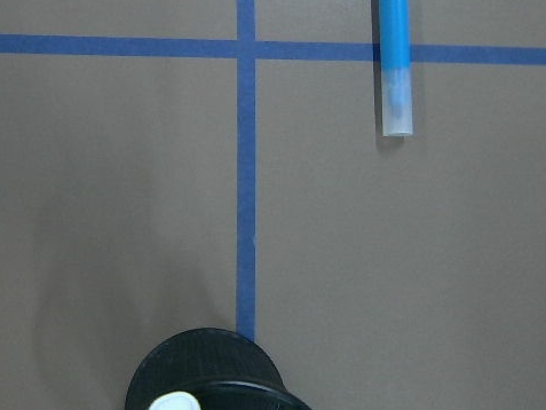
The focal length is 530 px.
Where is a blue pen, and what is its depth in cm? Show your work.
Location: (388, 20)
Edges: (379, 16), (408, 14)
Span in pixels = √((408 - 379)² + (16 - 14)²) = 29 px
Real span ≈ 1.5 cm
Depth = focal length × real span / span in pixels = 530 × 1.5 / 29 = 27.4 cm
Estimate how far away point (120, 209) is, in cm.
27.8
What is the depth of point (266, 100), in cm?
28.8
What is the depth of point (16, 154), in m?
0.276
